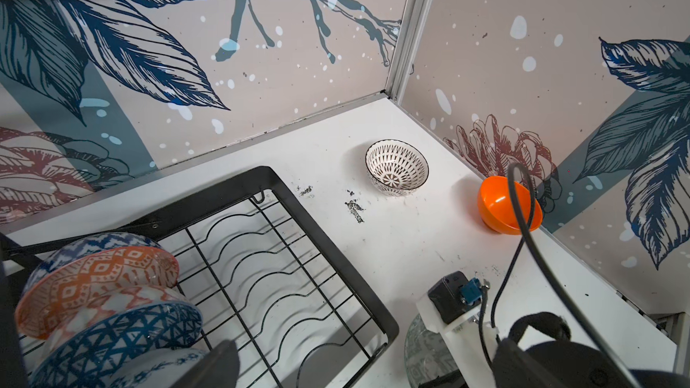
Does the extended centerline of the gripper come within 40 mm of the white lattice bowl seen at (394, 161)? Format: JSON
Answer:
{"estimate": false}
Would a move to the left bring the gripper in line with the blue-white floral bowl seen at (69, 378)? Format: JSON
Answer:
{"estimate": true}
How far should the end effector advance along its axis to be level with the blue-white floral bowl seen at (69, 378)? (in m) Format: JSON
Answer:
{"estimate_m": 0.069}
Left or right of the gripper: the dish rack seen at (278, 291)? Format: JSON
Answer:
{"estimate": "left"}
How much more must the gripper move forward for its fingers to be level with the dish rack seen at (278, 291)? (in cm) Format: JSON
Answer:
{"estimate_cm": 19.2}
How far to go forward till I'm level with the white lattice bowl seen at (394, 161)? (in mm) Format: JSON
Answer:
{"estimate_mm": 425}
